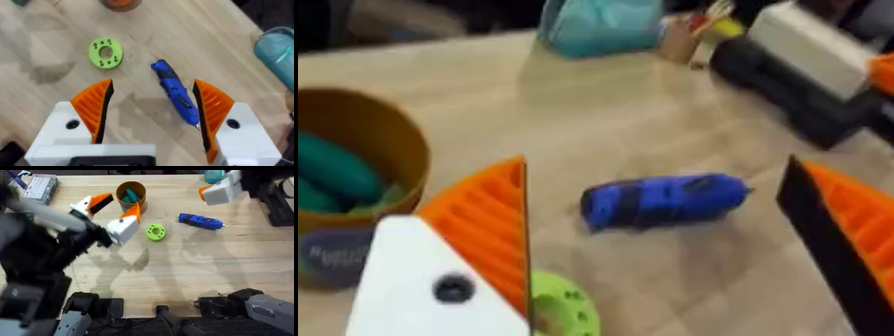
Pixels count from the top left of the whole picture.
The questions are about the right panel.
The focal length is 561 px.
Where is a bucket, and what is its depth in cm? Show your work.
Pixel: (328, 182)
Endpoints: (330, 88), (330, 285)
Size in the image = 285 − 88 = 197 px
Real size ≈ 15.3 cm
Depth = focal length × real size / size in the image = 561 × 15.3 / 197 = 43.6 cm
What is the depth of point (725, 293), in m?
0.541
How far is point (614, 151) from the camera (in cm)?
66.1
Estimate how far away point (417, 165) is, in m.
0.433
